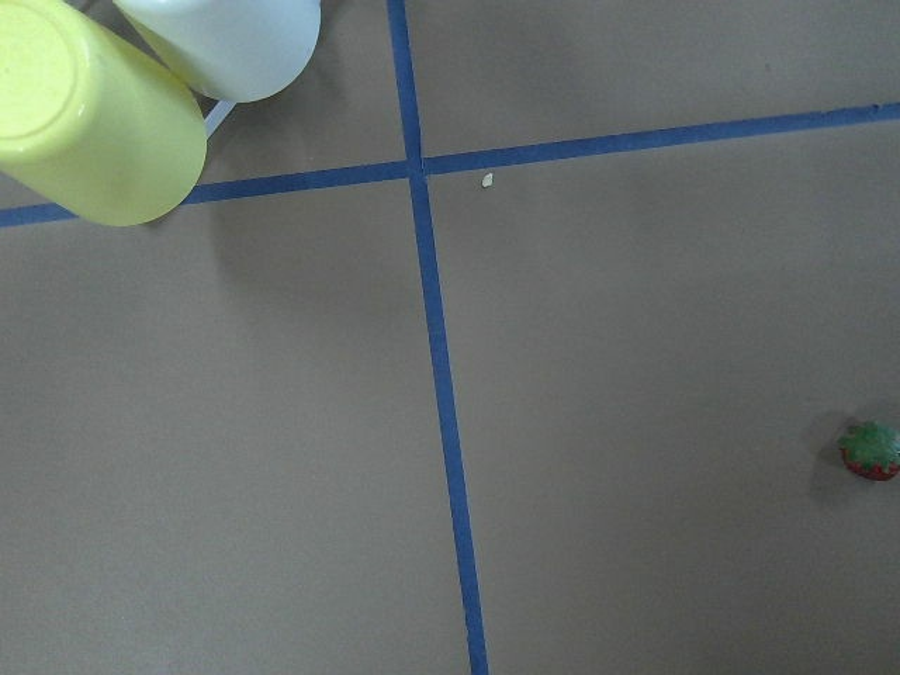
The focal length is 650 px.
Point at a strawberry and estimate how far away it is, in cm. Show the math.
Location: (871, 453)
Opposite edges: (868, 421), (868, 478)
Size in pixels = 478 - 421 = 57 px
Real size ~ 3.1 cm
Depth = focal length * real size / size in pixels = 650 * 3.1 / 57 = 35.4 cm
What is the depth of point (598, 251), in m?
0.368
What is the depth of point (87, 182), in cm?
23.5
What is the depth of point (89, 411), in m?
0.362
